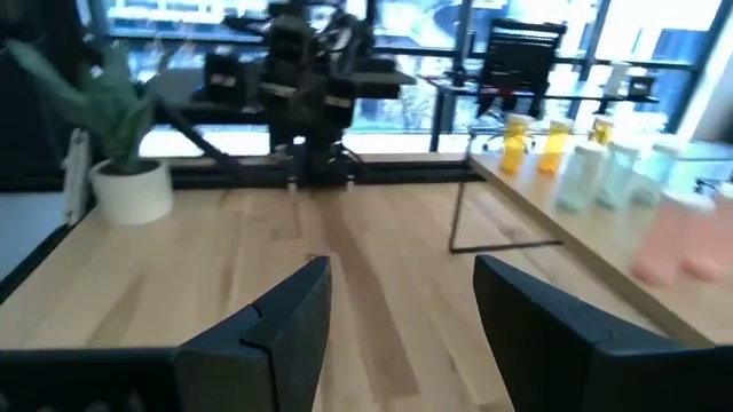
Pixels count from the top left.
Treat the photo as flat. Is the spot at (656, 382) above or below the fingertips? below
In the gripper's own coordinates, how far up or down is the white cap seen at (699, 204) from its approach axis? 23 mm down
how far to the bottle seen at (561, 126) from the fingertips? 370 mm
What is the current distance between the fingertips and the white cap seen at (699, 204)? 225 mm
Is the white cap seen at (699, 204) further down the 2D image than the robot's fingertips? no
